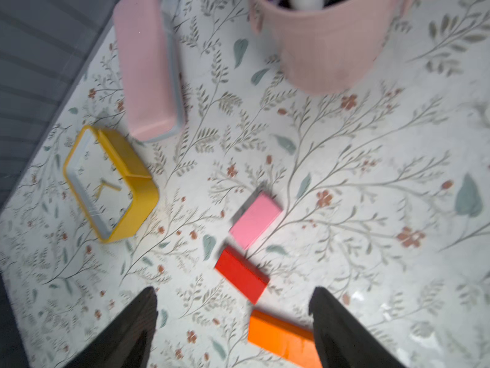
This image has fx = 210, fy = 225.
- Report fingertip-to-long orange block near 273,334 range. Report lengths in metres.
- about 0.169 metres
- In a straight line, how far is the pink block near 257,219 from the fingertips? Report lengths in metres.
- about 0.134 metres
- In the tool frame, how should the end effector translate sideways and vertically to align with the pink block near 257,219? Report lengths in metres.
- right: 0.020 metres; down: 0.049 metres
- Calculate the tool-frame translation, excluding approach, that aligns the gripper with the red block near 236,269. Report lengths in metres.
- left: 0.002 metres; down: 0.104 metres
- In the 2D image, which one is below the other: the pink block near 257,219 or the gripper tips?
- the gripper tips
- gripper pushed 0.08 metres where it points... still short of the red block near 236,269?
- yes
